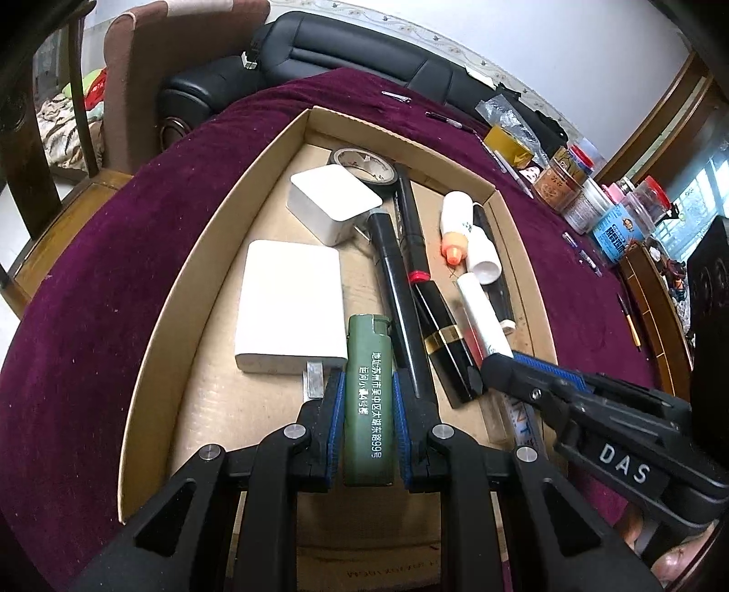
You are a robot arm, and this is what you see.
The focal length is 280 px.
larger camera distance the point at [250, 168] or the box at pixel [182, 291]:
The point at [250, 168]
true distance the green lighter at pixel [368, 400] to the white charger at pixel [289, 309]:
5.0 cm
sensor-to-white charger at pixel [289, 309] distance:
11.1 cm
